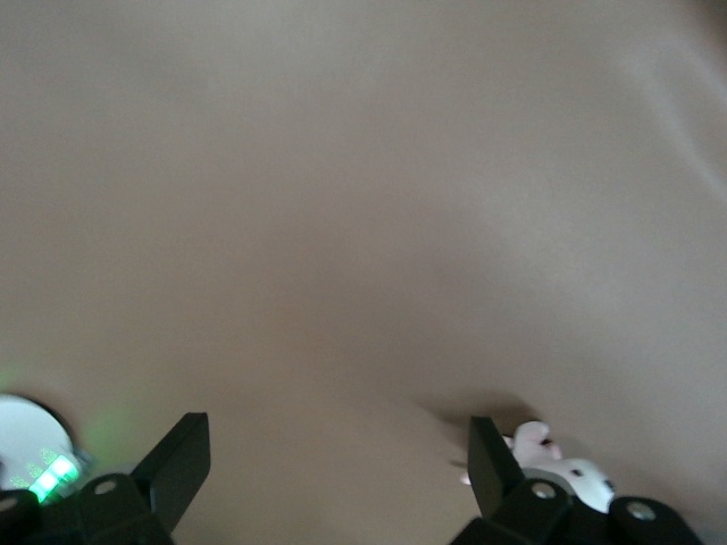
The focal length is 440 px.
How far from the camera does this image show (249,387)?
1.995ft

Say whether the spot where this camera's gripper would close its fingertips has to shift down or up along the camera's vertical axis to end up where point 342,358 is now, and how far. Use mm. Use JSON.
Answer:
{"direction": "down", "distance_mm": 46}

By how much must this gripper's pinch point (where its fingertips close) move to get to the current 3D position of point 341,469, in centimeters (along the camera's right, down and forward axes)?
(-2.8, 22.7, 49.6)

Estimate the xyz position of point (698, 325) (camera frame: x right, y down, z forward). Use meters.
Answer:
(0.433, 0.063, 0.570)

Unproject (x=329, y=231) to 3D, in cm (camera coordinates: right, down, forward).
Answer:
(-4.4, -5.5, 52.9)

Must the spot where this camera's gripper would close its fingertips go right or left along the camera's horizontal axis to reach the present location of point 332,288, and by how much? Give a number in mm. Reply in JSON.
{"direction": "left", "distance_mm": 33}

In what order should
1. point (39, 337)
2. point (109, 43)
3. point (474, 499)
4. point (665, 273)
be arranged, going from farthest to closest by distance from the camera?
point (474, 499) > point (39, 337) > point (665, 273) > point (109, 43)

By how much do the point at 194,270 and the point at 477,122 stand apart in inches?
14.93

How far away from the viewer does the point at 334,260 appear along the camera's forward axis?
54.2cm

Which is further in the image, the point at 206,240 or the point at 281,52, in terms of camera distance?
the point at 206,240

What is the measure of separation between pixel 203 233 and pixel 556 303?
17.63 inches

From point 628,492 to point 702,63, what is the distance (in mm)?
596

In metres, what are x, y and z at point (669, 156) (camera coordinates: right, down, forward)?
(0.343, -0.137, 0.493)

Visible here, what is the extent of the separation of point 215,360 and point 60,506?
50.8 centimetres

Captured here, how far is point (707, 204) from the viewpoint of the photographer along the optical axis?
1.682ft

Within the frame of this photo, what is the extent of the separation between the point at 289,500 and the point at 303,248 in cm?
41.3

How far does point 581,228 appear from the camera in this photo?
0.53 m

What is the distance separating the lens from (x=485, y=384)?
23.82 inches

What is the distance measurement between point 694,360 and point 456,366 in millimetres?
323

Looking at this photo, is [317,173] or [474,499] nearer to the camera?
[317,173]

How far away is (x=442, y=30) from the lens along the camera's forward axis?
1.477 feet

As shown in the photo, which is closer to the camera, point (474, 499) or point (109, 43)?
point (109, 43)

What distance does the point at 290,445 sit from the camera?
2.114 feet

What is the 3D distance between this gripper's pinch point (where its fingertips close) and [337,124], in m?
0.40

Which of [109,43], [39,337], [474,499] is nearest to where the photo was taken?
[109,43]

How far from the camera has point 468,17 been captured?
1.462 ft

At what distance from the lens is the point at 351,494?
67.7 centimetres
